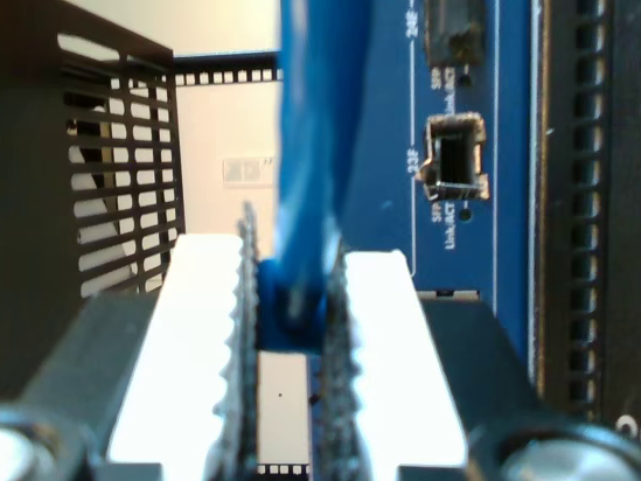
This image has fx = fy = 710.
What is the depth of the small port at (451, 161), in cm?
14.0
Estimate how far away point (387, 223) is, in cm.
15.0
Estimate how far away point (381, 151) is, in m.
0.148
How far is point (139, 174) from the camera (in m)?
0.485
